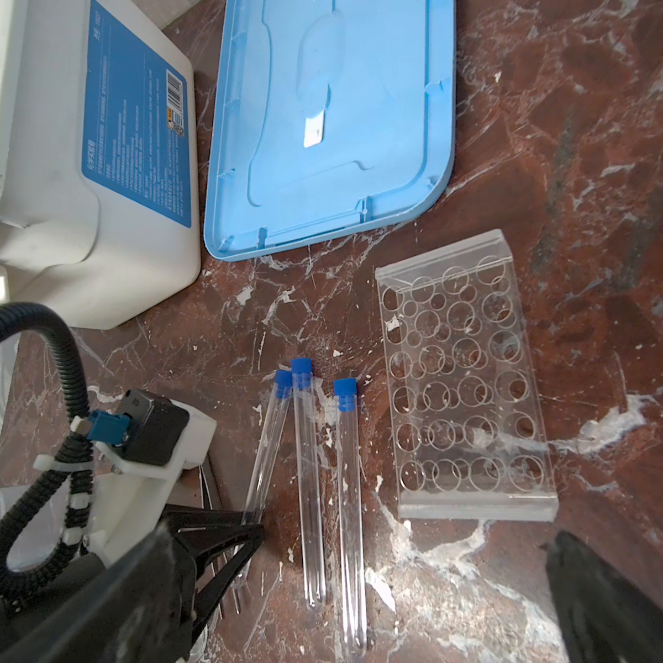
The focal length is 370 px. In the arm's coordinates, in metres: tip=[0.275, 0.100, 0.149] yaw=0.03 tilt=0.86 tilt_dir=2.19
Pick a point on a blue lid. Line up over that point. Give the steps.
Blue lid: pixel (333, 106)
Spot straight below the gripper: (483, 478)
Offset right in the picture ~ -0.101 m
Offset up in the picture ~ 0.269 m
Picture right, in the arm's axes = (cos(yaw), sin(yaw)) = (cos(0.03), sin(0.03)) = (1.000, 0.030)
Picture up, in the arm's axes = (-sin(yaw), cos(yaw)) = (-0.030, 1.000)
Move = offset right * picture right + offset up * picture up = -0.101 * (1.000, 0.030) + 0.269 * (-0.030, 1.000) = (-0.109, 0.266) m
Target = tip + move = (0.275, 0.100) + (-0.109, 0.266) = (0.166, 0.366) m
Length of the move = sqrt((-0.109)**2 + 0.266**2) = 0.287 m
Lined up to begin with (within 0.02 m)? 0.287 >= 0.02, so no
